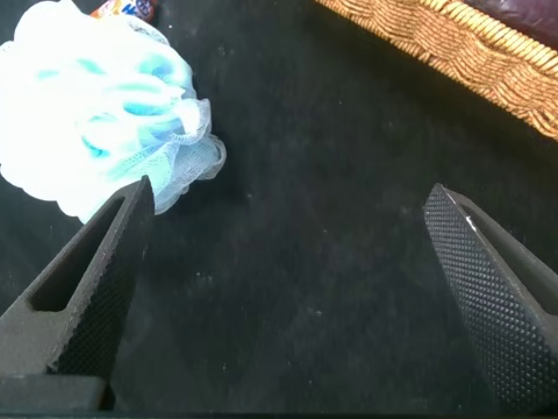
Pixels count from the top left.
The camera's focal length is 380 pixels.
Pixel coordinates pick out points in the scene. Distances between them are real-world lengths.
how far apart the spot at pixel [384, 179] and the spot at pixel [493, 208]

6.8 centimeters

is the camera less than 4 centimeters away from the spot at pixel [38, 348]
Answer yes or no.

No

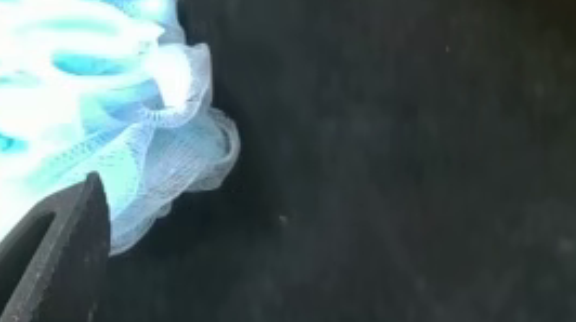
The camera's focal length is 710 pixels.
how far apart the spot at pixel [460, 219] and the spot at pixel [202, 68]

10.9 centimeters

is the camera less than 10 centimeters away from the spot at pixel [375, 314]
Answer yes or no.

No

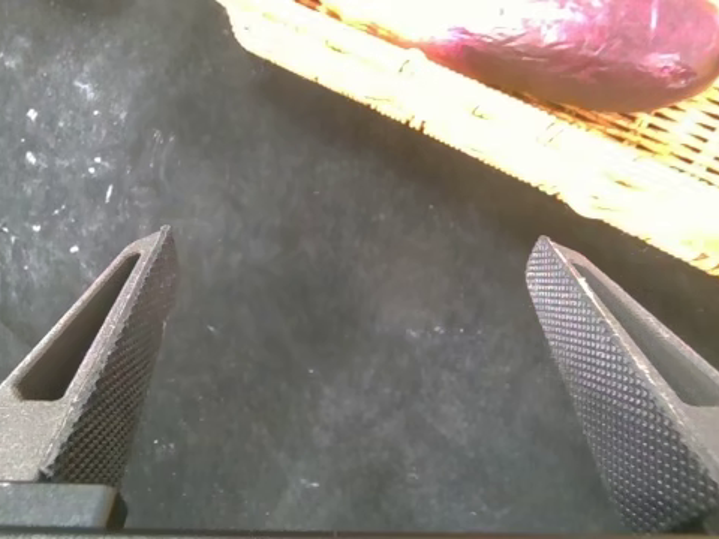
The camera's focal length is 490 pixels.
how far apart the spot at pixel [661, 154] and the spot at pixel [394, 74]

11.6 centimeters

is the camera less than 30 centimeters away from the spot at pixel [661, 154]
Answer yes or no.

Yes

